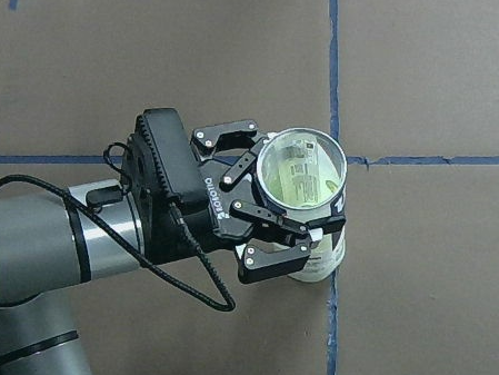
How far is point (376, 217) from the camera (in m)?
0.872
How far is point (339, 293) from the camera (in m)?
0.845
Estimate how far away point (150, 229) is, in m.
0.584
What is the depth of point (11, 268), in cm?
55.5
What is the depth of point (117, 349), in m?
0.821
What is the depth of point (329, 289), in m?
0.846
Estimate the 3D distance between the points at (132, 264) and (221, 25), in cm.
46.2
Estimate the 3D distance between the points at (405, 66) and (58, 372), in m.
0.536
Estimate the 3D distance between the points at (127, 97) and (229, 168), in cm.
33.5
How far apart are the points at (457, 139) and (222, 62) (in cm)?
29.8
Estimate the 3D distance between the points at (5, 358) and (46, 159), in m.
0.324
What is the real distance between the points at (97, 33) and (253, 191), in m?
0.431
